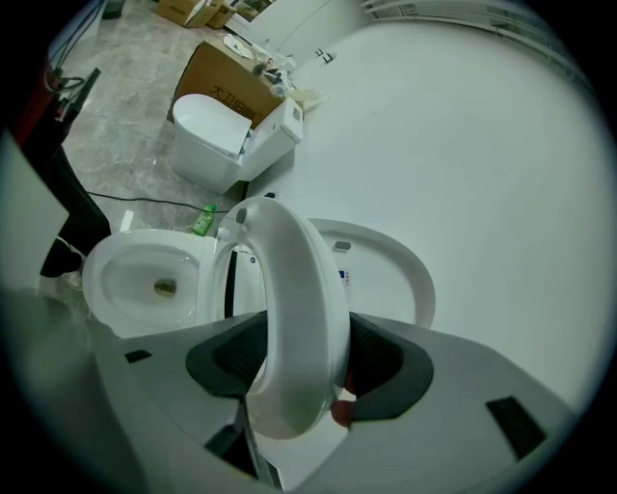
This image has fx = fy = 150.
The distance from the camera to the lid at (391, 274) is 293 millimetres.
The camera sees the spot at pixel (397, 165) at a depth of 383 millimetres.
The estimated depth of the spot at pixel (214, 177) from the camera is 751 millimetres.
Measured from the camera, the spot at pixel (207, 149) is 548 millimetres away.
Seen from the camera, the spot at pixel (236, 292) lies at a depth of 415 millimetres.
The spot at pixel (271, 168) is at a depth of 893 millimetres.
The camera sees the spot at pixel (276, 123) at a depth of 545 millimetres.
From the viewpoint of this photo, the spot at pixel (229, 198) is 1004 millimetres away.
